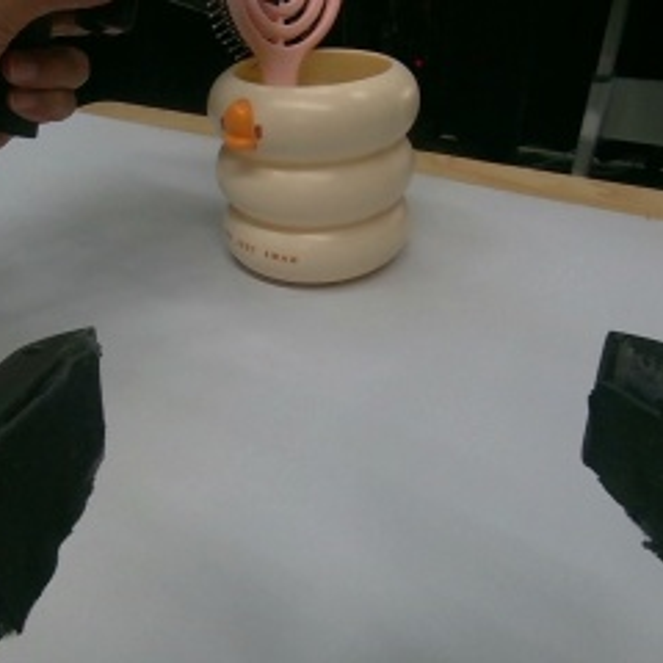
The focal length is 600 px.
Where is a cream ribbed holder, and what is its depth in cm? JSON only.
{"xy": [316, 164], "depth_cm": 27.2}
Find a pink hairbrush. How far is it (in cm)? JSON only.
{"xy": [291, 34], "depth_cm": 27.6}
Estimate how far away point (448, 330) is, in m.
0.277
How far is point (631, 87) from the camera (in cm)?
144.9
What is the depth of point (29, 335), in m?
0.292
